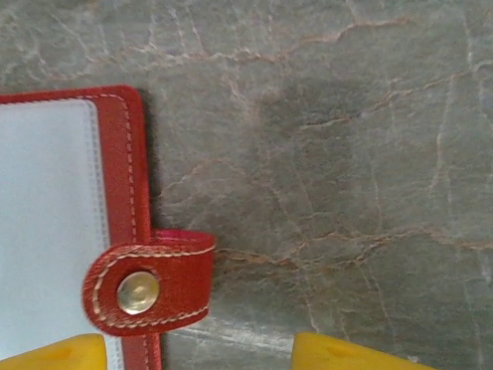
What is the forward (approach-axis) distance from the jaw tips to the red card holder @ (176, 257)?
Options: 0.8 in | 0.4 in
0.4 in
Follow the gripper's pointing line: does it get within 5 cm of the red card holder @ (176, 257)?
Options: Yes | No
Yes
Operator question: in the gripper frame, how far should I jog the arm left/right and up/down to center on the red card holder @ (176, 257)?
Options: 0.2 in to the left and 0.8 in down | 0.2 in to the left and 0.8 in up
0.2 in to the left and 0.8 in up
